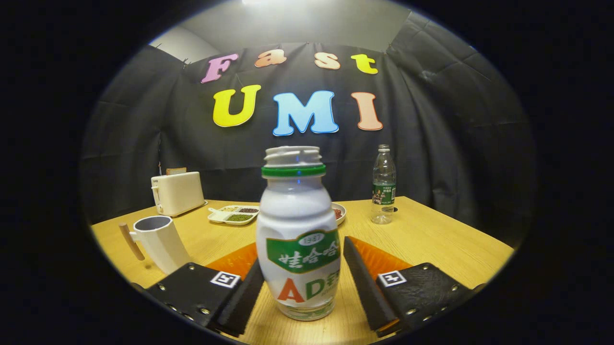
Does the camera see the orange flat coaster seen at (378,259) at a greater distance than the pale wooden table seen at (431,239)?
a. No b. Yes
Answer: a
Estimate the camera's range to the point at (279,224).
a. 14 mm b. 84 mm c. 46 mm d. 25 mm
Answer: b
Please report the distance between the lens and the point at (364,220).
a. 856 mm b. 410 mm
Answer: b
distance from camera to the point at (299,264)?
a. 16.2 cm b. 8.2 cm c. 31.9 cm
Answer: b
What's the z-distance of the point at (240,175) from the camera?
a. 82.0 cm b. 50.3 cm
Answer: a
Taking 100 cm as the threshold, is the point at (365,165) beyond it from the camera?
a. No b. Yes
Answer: a
